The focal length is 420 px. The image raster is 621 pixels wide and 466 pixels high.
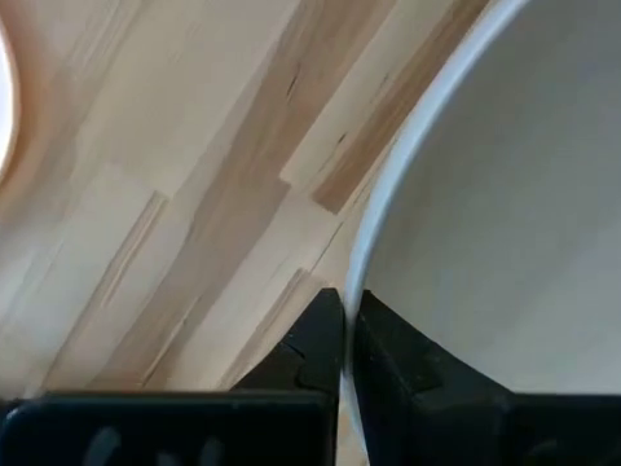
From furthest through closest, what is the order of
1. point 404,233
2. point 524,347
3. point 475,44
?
point 524,347
point 404,233
point 475,44

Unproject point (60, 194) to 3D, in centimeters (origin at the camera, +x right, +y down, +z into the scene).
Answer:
(-14.7, -2.2, 24.4)

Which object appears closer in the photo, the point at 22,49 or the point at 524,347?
the point at 524,347

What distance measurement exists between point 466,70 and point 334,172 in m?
0.176

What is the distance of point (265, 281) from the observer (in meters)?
0.271

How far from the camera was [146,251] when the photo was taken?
10.14 inches

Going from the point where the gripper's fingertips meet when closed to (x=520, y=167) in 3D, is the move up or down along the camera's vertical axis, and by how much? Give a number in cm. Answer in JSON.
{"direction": "up", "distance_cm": 3.9}

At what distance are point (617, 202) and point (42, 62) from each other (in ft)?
0.902

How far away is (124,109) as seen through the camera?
0.777 ft

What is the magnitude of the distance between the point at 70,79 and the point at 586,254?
0.260 metres

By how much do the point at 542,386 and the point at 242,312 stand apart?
178 mm

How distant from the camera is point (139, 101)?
9.32 inches

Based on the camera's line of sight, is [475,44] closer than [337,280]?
Yes

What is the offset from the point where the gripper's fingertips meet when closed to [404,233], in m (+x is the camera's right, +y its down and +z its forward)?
(0.015, -0.020, 0.003)

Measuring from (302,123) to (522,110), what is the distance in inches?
6.18

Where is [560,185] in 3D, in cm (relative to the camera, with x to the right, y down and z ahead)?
(7.5, -1.4, 12.5)

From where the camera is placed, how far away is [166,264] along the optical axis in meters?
0.261

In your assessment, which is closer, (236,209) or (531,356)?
(531,356)

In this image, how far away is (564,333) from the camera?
0.151 m

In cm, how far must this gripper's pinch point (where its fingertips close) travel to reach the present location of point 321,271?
16.4

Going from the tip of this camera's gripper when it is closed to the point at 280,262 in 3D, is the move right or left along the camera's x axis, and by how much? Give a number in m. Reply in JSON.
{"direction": "left", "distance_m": 0.030}

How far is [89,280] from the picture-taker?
25.8cm

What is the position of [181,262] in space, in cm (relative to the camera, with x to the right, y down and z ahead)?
(-8.0, 1.8, 26.2)

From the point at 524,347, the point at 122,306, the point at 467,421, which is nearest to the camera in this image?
the point at 467,421

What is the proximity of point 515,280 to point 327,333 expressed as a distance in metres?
0.087

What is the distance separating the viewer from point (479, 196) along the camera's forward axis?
0.118 metres

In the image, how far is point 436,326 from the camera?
0.429ft
